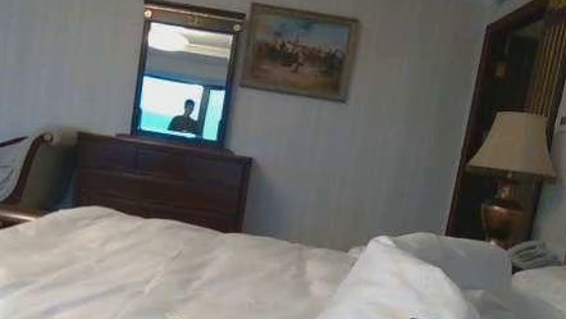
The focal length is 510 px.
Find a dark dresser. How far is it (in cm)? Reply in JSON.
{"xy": [147, 178], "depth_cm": 336.6}
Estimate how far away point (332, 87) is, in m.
3.77
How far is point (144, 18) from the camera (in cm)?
366.6
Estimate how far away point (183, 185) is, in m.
3.37
